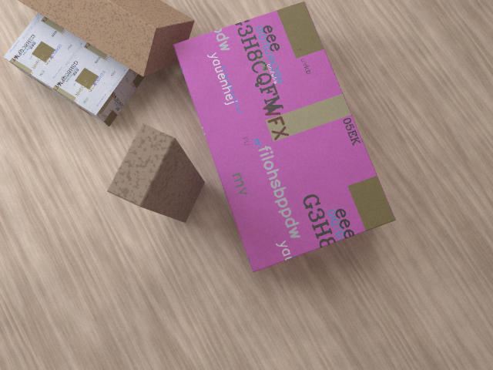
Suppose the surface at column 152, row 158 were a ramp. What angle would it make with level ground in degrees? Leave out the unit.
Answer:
0
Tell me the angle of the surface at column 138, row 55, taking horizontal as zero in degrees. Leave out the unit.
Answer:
43
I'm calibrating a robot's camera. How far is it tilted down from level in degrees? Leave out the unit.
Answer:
81
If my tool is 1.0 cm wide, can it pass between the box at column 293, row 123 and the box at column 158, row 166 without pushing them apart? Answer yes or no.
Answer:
Yes
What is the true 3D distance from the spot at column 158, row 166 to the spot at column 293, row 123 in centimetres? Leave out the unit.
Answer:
15.6
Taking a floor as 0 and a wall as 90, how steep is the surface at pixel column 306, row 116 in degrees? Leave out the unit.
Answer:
0
